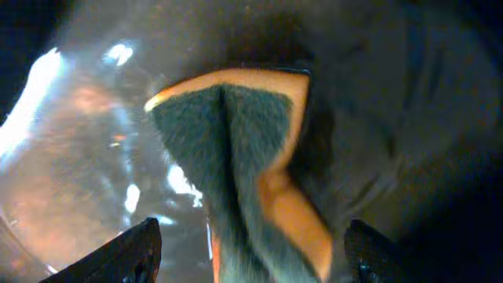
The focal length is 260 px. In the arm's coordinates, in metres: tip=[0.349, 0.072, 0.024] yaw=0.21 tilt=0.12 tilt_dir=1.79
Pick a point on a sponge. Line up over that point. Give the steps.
Sponge: pixel (236, 158)
Going straight down, the gripper lands at: (250, 232)
Error right in the image ≈ -0.005 m
Error up in the image ≈ 0.029 m
Image right, in the arm's axes = (cos(yaw), sin(yaw)) = (cos(0.21), sin(0.21)) = (0.978, 0.208)
Image up, in the arm's axes = (-sin(yaw), cos(yaw)) = (-0.208, 0.978)
Move = error right · image right + error up · image up = -0.005 · (0.978, 0.208) + 0.029 · (-0.208, 0.978) = (-0.011, 0.027) m
New position = tip + move = (0.349, 0.072) + (-0.011, 0.027) = (0.338, 0.099) m
Length of the move = √((-0.011)² + 0.027²) = 0.029 m
Already lined up (within 0.02 m)? 0.029 ≥ 0.02, so no
